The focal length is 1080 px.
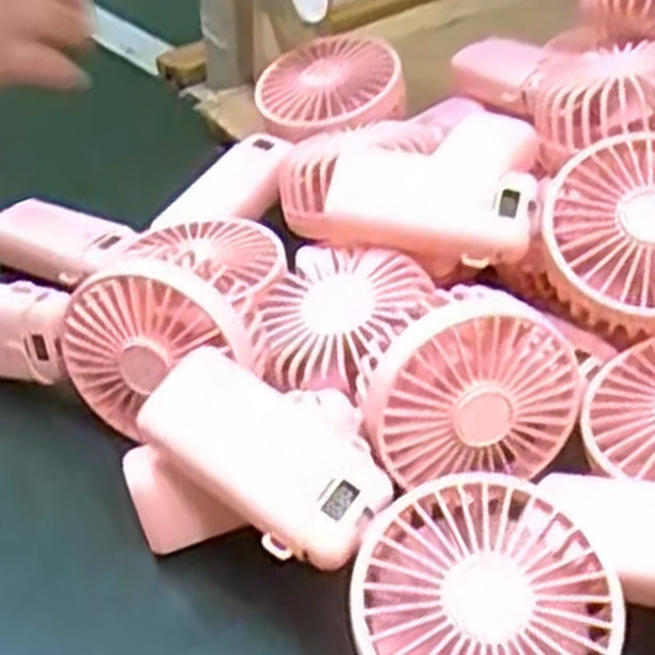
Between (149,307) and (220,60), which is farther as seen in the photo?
(220,60)

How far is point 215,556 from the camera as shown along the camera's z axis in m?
0.445

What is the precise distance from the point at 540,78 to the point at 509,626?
32.2 centimetres

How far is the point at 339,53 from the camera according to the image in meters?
0.643

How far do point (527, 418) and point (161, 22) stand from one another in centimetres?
88.9

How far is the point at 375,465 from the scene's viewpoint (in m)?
0.394

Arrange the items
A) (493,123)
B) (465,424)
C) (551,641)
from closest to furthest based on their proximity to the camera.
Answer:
(551,641), (465,424), (493,123)

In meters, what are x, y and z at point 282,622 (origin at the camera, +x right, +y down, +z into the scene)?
(-0.018, 0.117, 0.429)

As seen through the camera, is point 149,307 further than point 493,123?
No

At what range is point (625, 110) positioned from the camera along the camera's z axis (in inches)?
19.87

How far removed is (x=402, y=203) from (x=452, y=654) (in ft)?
0.808

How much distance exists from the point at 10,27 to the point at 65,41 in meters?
0.052

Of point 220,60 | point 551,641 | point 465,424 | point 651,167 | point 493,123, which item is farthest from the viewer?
point 220,60

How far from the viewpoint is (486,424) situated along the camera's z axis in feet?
1.423

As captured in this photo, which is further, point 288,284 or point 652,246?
point 288,284

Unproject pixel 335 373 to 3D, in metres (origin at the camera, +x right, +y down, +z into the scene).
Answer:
(0.003, 0.020, 0.466)

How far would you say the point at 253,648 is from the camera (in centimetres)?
42.5

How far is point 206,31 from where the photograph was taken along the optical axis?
28.06 inches

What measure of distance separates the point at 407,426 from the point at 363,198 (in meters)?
0.138

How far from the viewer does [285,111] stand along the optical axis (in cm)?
63.9

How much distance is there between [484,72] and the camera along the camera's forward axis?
0.645m

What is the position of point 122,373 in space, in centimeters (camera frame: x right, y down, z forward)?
(-8.8, 2.0, 46.2)

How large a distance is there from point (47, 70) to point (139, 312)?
0.194 meters
